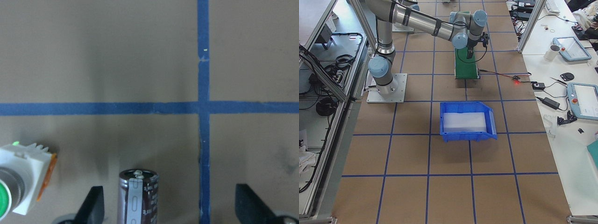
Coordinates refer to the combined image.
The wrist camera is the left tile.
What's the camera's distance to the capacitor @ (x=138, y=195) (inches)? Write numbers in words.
six inches
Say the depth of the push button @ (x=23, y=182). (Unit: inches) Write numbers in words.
five inches
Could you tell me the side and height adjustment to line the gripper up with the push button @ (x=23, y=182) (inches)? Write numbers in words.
three inches left, one inch up
